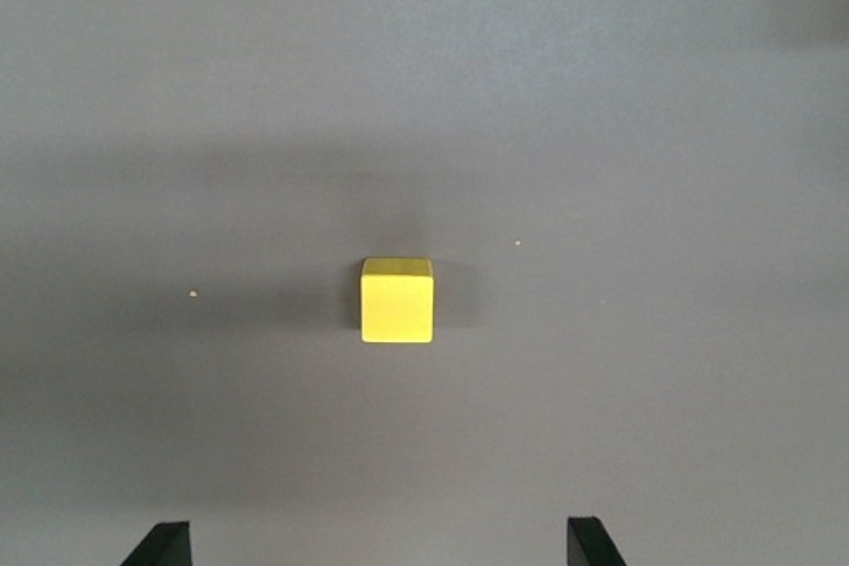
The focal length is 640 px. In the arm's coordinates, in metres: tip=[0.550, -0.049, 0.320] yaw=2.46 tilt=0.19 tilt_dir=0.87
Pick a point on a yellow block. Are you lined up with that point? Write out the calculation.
Yellow block: at (394, 283)
Going straight down, the gripper lands at: (403, 247)
Error right in the image ~ -0.006 m
Error up in the image ~ -0.014 m
Image right, in the arm's axes = (cos(yaw), sin(yaw)) = (cos(2.46), sin(2.46)) = (-0.777, 0.630)
Image up, in the arm's axes = (-sin(yaw), cos(yaw)) = (-0.630, -0.777)
Move = error right * image right + error up * image up = -0.006 * (-0.777, 0.630) + (-0.014) * (-0.630, -0.777) = (0.013, 0.007) m
Target = tip + move = (0.550, -0.049) + (0.013, 0.007) = (0.563, -0.042) m
Length of the move = sqrt(0.013**2 + 0.007**2) = 0.015 m
Lined up (within 0.02 m)? 0.015 < 0.02, so yes
